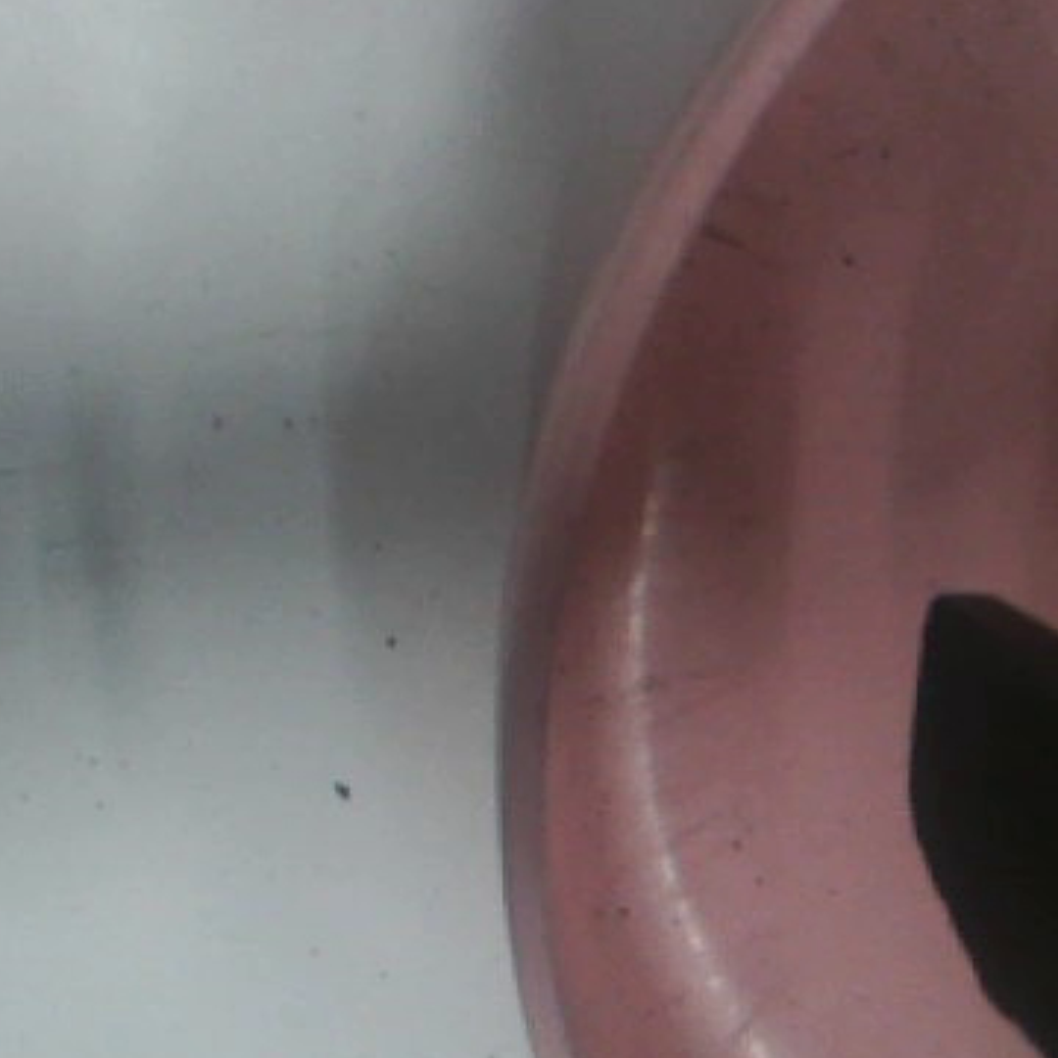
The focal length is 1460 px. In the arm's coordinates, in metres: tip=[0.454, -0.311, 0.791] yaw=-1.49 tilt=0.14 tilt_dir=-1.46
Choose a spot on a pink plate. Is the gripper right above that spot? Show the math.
Pink plate: at (847, 574)
Spot straight below the gripper: (360, 573)
Error right in the picture: about 0.047 m
Error up in the picture: about 0.004 m
Picture right, in the arm's axes = (cos(yaw), sin(yaw)) = (cos(-1.49), sin(-1.49)) = (0.081, -0.997)
Picture up, in the arm's axes = (-sin(yaw), cos(yaw)) = (0.997, 0.081)
Move = error right * picture right + error up * picture up = 0.047 * (0.081, -0.997) + 0.004 * (0.997, 0.081) = (0.008, -0.047) m
New position = tip + move = (0.454, -0.311) + (0.008, -0.047) = (0.462, -0.358) m
Length of the move = sqrt(0.008^2 + (-0.047)^2) = 0.048 m
Lined up (within 0.02 m)? 0.048 >= 0.02, so no
